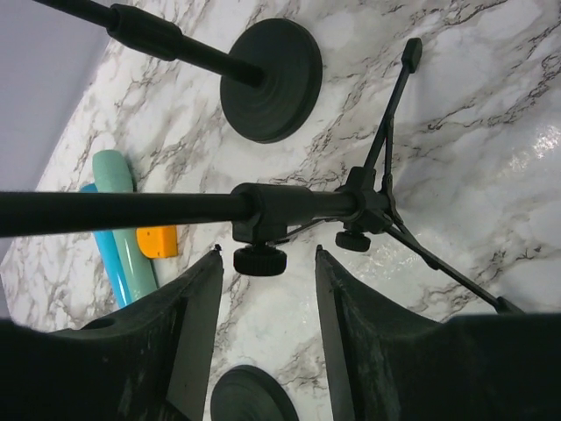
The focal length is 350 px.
(1) Give me the range from the camera to the spot at x=147, y=188. Give it in inches. Just the number.
Solution: 17.6
(2) what's the real distance the spot at x=77, y=36 to the spot at x=527, y=107
Give it in inches. Just the number.
Solution: 21.8
(3) The spot at x=188, y=338 is how far from the camera? Give it in inches. Just the number.
Solution: 3.7
